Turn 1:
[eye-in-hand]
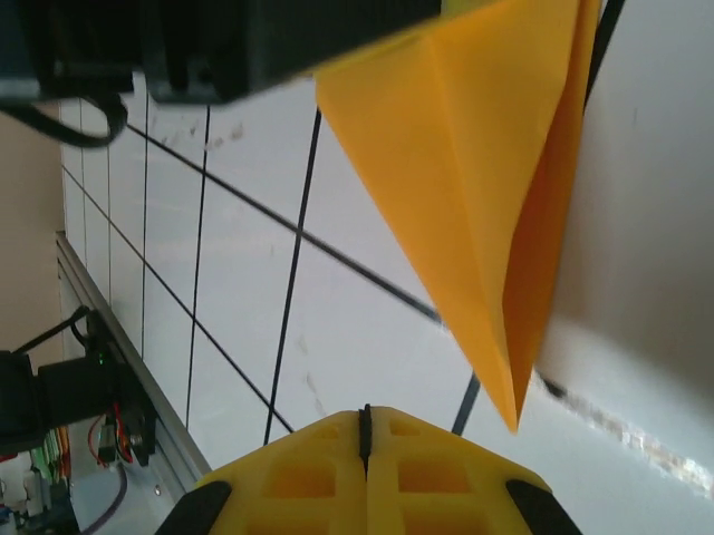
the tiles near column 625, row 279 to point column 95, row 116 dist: 18 in
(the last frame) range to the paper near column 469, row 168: 5 in
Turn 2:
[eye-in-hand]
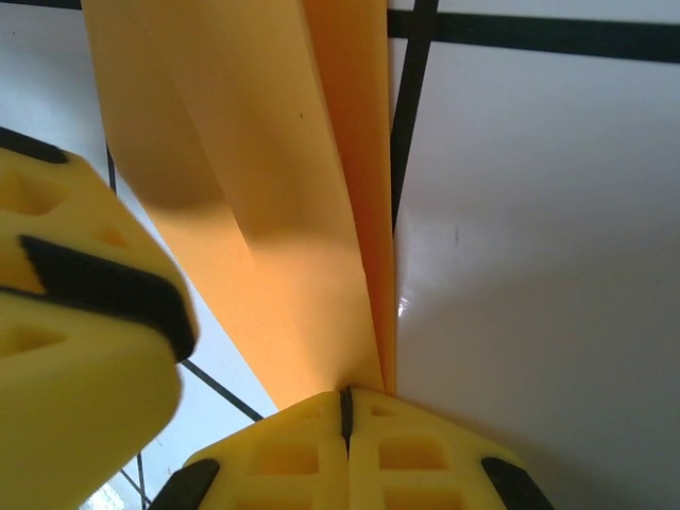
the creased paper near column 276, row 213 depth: 3 in
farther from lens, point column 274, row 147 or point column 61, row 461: Point column 274, row 147
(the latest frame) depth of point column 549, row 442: 3 in
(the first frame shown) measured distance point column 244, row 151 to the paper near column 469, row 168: 5 in
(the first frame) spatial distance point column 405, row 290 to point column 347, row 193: 2 in
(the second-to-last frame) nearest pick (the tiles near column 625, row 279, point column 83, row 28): Point column 83, row 28
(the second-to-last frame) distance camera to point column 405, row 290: 6 in
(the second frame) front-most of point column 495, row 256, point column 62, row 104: Point column 495, row 256
